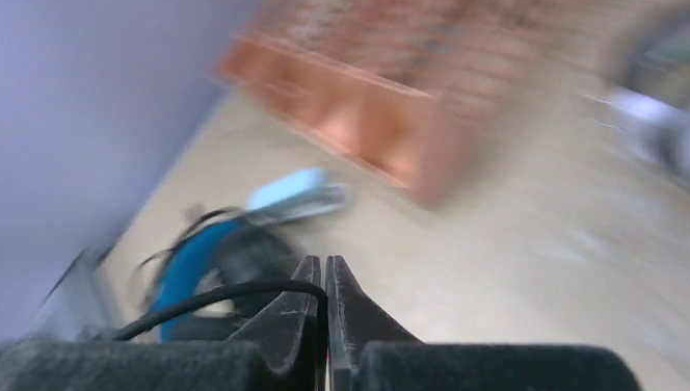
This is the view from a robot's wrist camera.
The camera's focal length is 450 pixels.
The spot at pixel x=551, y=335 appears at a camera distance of 30.8 cm.
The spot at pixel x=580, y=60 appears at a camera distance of 39.6 cm.
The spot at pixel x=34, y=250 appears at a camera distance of 68.3 cm.
